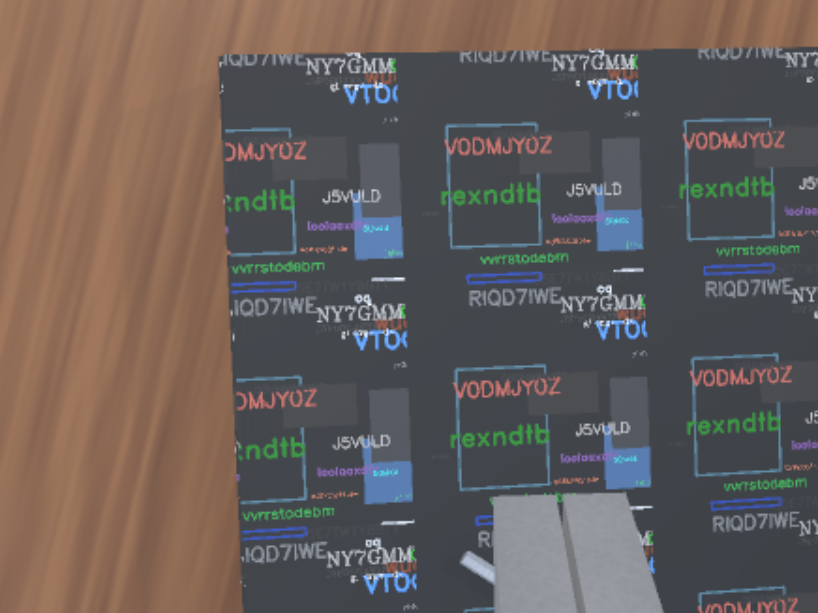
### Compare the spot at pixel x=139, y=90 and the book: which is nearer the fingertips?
book

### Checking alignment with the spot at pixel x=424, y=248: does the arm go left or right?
left

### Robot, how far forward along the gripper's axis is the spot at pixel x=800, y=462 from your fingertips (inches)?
3.7

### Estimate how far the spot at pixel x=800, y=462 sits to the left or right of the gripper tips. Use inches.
right: 2.8

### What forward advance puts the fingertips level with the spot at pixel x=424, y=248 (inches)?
4.2

